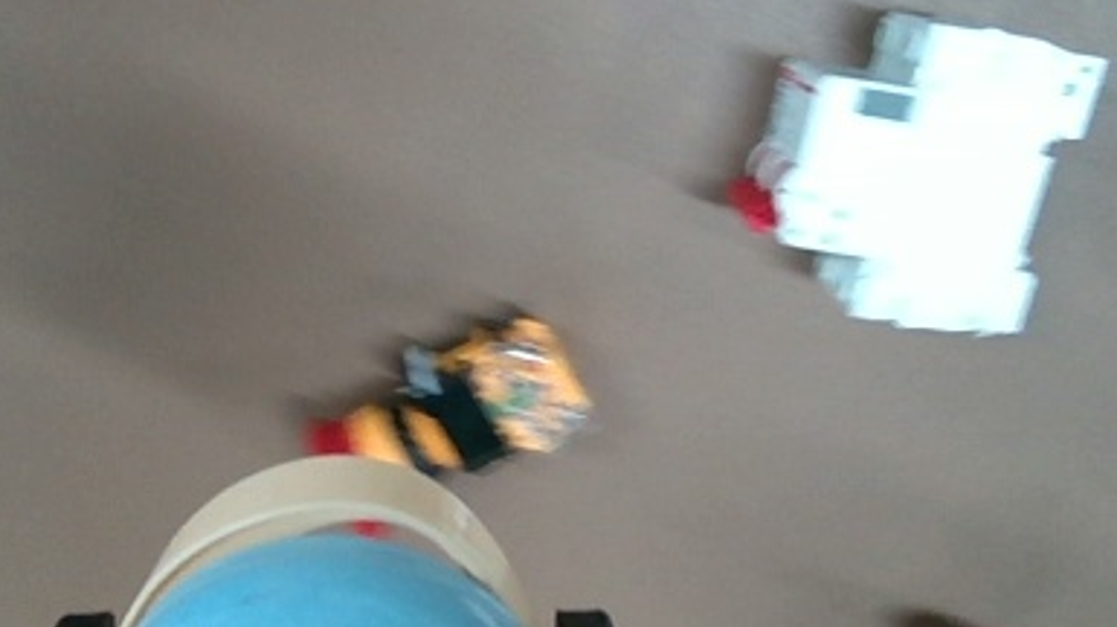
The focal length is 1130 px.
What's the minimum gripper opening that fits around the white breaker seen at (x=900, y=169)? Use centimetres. Width-wise, the white breaker seen at (x=900, y=169) comes in at 6.9 centimetres.
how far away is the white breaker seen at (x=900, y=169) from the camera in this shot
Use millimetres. From the lens, the white breaker seen at (x=900, y=169) is about 279 millimetres away.
